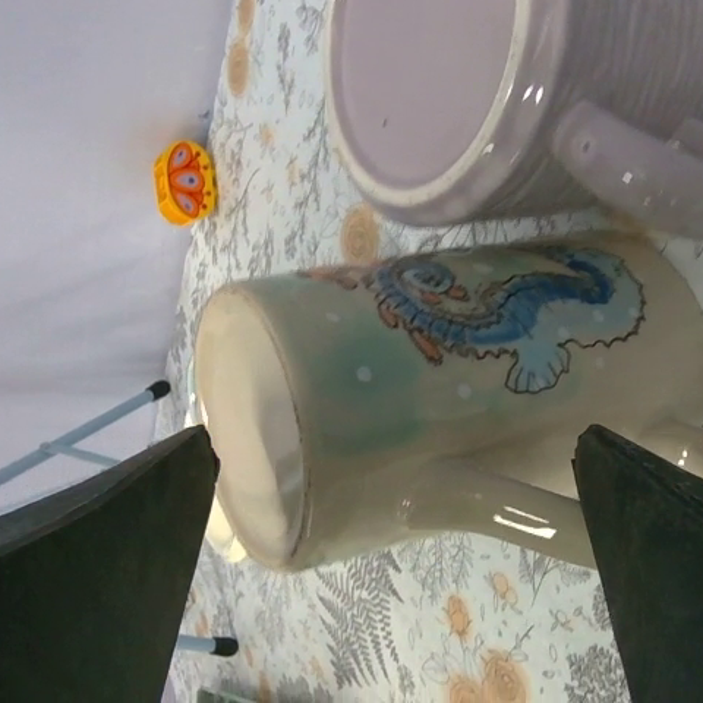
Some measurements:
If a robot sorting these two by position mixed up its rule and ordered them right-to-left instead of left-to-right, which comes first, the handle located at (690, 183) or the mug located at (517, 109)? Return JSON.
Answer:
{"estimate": "the handle"}
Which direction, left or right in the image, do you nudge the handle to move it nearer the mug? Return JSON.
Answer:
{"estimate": "left"}
